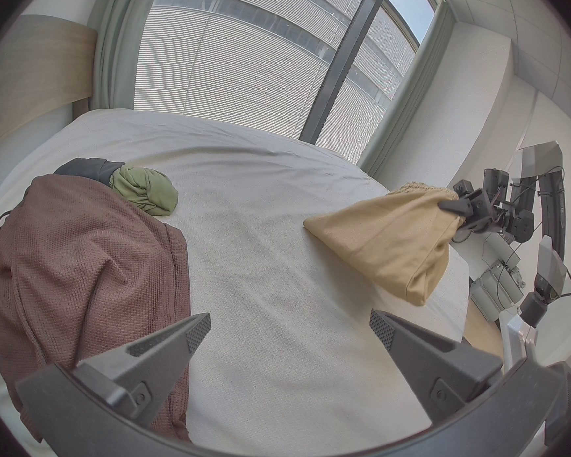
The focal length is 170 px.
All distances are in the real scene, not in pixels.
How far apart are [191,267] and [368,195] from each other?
0.799 m

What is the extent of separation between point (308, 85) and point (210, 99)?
77.9 cm

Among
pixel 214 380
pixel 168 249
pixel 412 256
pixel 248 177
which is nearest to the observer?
pixel 214 380

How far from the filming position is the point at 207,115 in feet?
3.247

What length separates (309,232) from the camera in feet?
1.159

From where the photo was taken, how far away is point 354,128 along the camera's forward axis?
1495 millimetres

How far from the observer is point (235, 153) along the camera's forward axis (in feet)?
1.735

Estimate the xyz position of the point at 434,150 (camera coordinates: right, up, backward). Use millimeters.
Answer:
(1608, 845, -1368)

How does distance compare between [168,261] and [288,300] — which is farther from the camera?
[288,300]

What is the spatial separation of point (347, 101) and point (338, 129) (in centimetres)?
27.9

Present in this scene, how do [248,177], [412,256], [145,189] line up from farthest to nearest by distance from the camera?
[248,177]
[145,189]
[412,256]

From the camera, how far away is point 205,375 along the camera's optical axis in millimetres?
119

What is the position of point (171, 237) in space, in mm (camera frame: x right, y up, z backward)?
(-156, -12, -207)

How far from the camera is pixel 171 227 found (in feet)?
0.731

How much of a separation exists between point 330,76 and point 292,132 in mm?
589

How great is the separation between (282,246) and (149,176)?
0.257m

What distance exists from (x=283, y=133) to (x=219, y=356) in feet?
5.054

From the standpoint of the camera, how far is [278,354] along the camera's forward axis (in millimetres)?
161

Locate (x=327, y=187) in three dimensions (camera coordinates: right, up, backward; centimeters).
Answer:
(15.3, 15.0, -60.7)

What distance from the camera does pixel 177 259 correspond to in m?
0.191

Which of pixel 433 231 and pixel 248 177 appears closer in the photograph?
pixel 433 231

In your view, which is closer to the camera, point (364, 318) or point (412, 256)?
point (412, 256)

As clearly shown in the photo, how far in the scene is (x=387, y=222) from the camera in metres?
0.229
